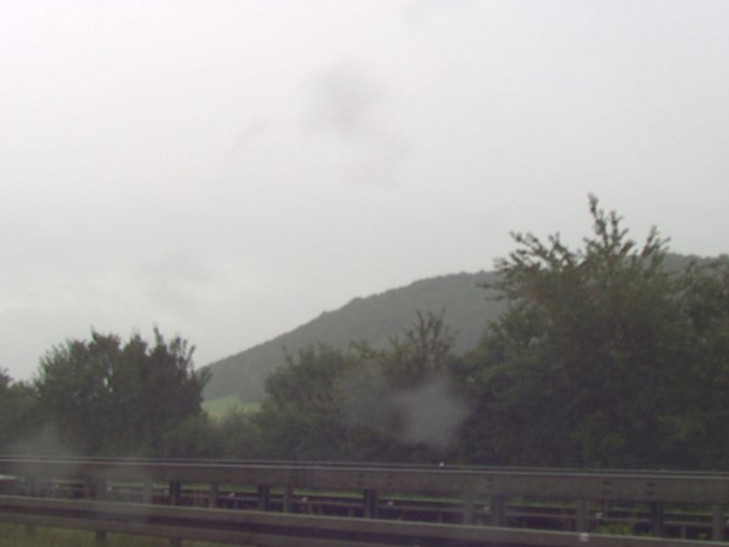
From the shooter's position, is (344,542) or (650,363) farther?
(650,363)

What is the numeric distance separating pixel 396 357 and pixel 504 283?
6.04 metres

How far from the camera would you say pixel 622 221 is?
1274 inches

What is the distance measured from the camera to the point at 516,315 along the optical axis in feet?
115

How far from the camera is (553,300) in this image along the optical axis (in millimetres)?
34109

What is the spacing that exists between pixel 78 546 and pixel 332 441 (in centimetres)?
2940

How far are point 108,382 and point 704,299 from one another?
28.8m

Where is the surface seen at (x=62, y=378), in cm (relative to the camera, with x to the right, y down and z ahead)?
(-1487, 500, 5193)

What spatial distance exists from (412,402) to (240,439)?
28.0 ft

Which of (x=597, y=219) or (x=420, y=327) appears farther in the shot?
(x=420, y=327)

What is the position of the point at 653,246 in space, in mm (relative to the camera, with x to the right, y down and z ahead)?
(8729, -733, 33068)

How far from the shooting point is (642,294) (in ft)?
103

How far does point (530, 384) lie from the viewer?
3550 centimetres

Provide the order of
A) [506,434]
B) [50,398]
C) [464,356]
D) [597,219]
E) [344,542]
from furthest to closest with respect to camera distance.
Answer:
[50,398]
[464,356]
[506,434]
[597,219]
[344,542]

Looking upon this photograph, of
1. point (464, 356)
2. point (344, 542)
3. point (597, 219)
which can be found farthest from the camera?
point (464, 356)

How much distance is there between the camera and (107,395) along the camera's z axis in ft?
166

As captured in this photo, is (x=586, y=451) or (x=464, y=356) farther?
(x=464, y=356)

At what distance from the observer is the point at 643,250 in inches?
1359

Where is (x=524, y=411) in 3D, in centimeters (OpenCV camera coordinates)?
(544, 457, 3624)

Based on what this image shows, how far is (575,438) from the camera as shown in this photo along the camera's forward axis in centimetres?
3413

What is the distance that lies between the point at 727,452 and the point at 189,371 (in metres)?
24.6

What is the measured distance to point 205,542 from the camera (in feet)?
32.6

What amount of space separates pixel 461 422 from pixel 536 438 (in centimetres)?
295
